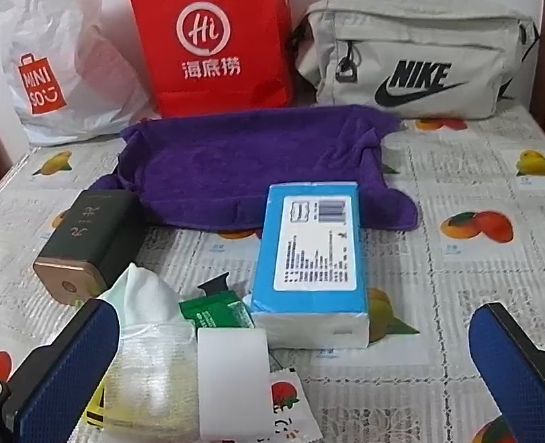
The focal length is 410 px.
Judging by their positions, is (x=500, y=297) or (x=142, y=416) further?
(x=500, y=297)

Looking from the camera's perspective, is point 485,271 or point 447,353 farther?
point 485,271

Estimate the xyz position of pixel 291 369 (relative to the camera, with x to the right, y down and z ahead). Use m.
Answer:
(0.014, 0.118, 0.316)

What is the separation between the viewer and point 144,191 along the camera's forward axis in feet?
1.73

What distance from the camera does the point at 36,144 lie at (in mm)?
680

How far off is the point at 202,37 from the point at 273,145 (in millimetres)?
200

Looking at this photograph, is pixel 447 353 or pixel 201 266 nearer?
pixel 447 353

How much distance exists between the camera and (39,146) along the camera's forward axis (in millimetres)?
682

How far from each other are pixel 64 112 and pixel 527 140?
73.0cm

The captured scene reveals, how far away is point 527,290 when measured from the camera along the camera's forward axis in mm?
343

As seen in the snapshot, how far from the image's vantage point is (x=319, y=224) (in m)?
0.37

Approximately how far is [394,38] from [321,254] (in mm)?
372

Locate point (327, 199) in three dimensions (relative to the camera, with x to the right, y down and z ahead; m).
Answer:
(0.052, -0.020, 0.390)

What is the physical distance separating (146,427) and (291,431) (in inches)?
4.23

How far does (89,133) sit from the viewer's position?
0.64 meters

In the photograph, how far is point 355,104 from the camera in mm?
575

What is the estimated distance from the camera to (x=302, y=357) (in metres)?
0.33
